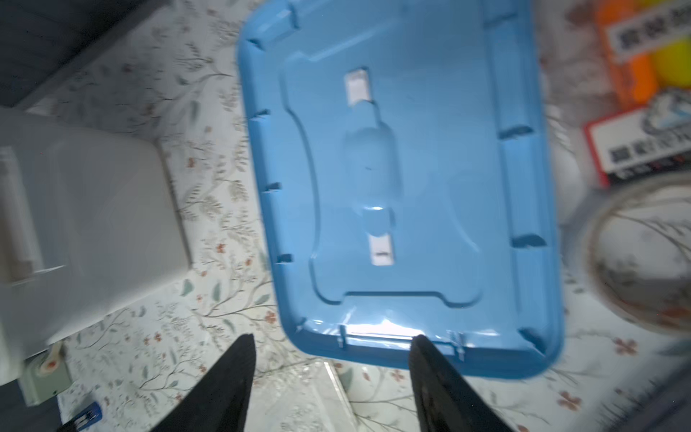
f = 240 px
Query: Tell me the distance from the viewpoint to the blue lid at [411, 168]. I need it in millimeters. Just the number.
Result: 207
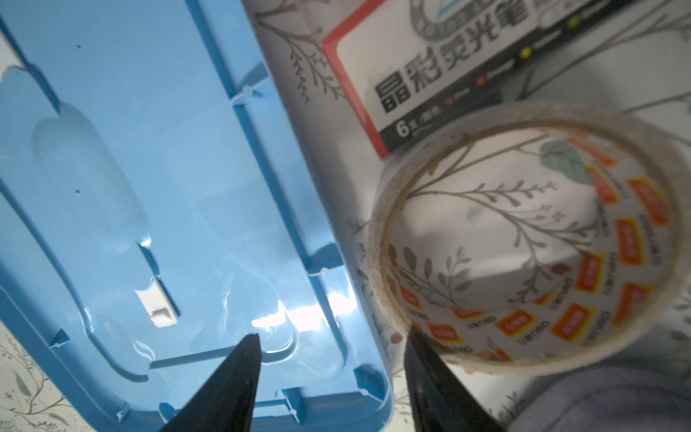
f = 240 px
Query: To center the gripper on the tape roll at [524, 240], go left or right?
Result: right
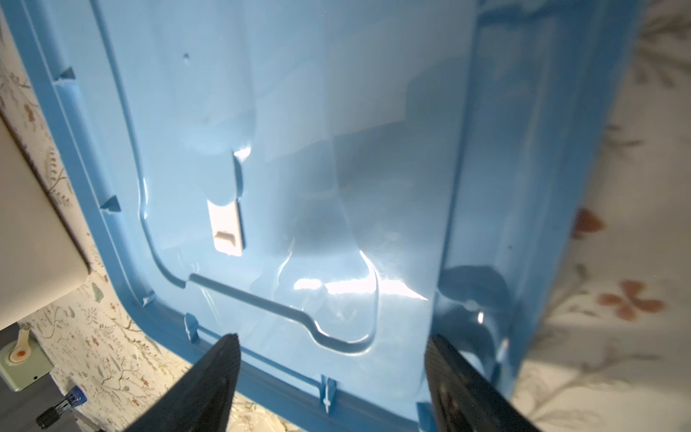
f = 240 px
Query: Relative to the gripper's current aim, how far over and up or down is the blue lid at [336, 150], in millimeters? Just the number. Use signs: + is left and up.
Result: (-3, +67)
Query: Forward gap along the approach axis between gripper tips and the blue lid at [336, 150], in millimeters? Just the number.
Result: 24
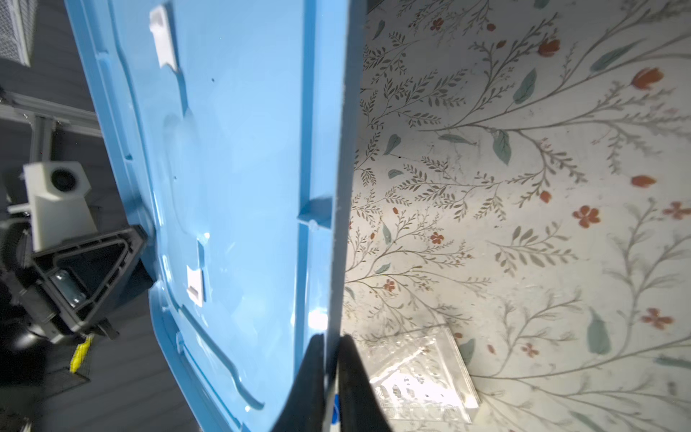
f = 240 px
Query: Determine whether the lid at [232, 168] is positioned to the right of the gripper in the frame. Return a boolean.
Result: false
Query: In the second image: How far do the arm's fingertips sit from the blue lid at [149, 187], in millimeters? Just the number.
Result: 111
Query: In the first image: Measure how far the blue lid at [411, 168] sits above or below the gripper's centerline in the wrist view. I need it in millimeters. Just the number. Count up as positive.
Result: +24
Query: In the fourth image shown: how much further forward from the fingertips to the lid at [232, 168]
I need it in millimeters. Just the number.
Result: 51
